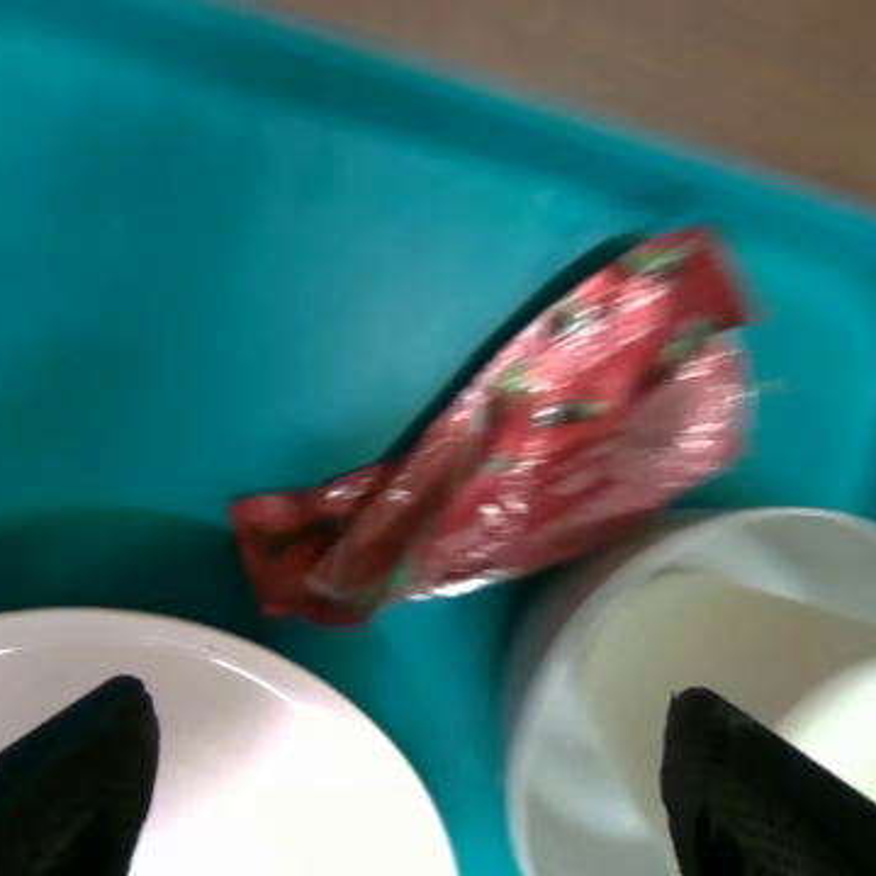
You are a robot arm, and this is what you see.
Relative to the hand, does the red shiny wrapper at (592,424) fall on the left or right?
Right.

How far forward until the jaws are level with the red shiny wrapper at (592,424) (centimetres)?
Roughly 9.4 centimetres.

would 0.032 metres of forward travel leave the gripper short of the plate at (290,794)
Yes.

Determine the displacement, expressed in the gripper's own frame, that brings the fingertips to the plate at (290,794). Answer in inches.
Left by 1.2 inches, then down by 4.0 inches, then forward by 2.9 inches.

